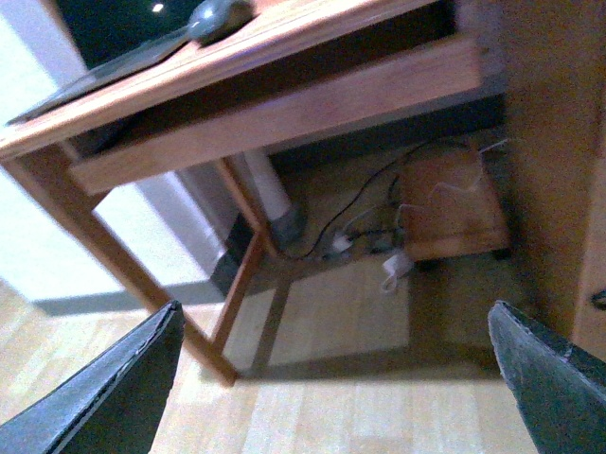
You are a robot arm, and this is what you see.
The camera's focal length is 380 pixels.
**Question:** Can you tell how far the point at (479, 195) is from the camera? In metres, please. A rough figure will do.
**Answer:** 1.00 m, roughly.

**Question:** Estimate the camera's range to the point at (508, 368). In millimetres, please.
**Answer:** It's 93 mm away.

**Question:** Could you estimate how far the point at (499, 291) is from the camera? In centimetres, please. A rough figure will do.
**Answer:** That's 91 cm.

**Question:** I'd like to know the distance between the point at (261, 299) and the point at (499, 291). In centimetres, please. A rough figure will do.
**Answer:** They're about 69 cm apart.

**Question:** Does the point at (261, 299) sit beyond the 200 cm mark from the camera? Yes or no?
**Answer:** no

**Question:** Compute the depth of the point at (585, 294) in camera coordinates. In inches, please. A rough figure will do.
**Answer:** That's 20 in.

